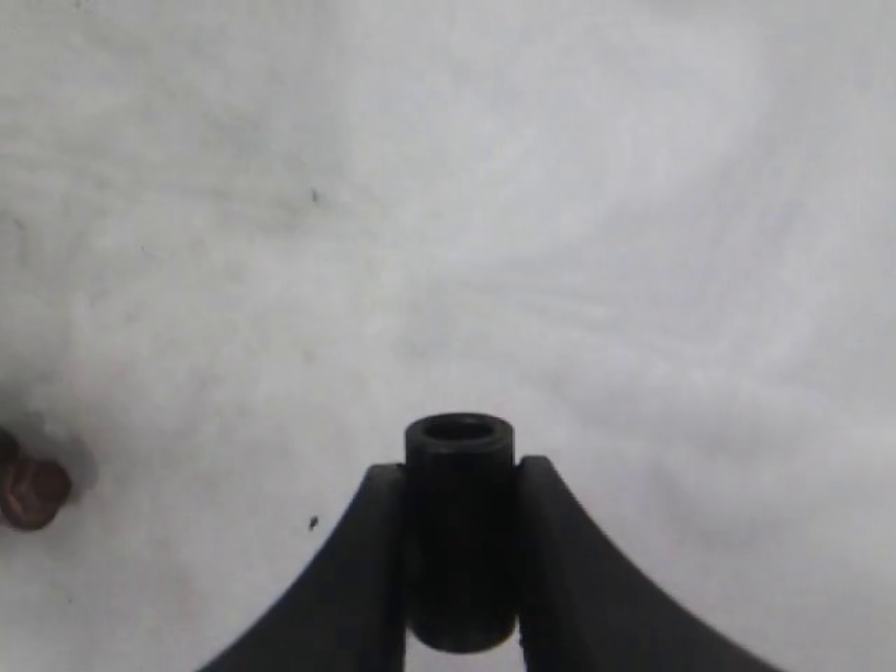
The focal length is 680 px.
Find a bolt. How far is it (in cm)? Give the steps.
Location: (35, 486)
Edges: (36, 459), (36, 529)
Size in pixels = 529 − 459 = 70 px
True size ≈ 1.8 cm
Depth = focal length × true size ÷ size in pixels = 680 × 1.8 ÷ 70 = 17.5 cm
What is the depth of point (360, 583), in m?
0.081
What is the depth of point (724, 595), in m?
0.191
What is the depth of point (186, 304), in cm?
18.5
